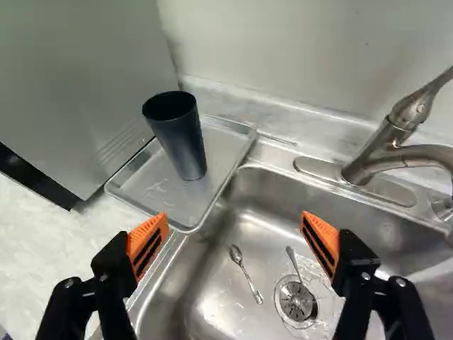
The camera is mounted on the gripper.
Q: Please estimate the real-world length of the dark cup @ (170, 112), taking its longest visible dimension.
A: 6.7 in
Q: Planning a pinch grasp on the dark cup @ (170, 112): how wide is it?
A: 3.0 in
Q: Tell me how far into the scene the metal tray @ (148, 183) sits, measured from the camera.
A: 15.0 in
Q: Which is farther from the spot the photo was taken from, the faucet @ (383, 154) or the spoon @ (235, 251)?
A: The spoon
